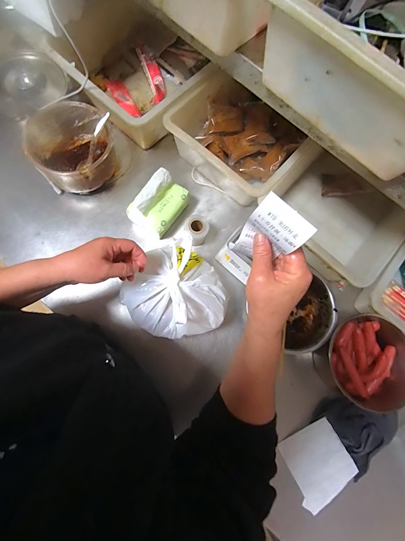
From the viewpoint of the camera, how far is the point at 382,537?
0.52 metres

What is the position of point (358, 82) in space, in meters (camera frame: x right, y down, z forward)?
(0.162, -0.195, 0.271)

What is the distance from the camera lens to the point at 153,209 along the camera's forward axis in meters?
0.55

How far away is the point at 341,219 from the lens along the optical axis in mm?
667

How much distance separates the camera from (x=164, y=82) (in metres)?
0.70

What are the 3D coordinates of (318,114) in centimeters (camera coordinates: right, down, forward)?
(15.3, -20.5, 34.4)

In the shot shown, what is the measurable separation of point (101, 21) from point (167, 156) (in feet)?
1.24

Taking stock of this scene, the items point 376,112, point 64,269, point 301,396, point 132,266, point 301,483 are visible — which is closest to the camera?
point 376,112

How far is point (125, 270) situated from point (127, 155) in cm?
38.9

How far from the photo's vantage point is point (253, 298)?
291mm

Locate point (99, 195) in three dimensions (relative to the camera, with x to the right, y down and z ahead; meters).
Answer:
(-0.249, -0.179, 0.629)

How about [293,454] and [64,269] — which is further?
[293,454]

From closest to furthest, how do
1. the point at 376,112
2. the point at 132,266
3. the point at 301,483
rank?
the point at 376,112
the point at 132,266
the point at 301,483

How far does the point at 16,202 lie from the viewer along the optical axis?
60.5 centimetres

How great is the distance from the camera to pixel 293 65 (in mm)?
311

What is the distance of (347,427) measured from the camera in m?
0.51

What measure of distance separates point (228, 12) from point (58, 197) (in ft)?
1.63

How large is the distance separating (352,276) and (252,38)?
44.5cm

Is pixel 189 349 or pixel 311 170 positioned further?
pixel 311 170

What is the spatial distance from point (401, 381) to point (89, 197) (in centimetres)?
79.0

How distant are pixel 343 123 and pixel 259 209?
7.58 inches

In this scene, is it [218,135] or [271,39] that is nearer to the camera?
[271,39]

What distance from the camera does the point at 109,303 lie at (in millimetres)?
564
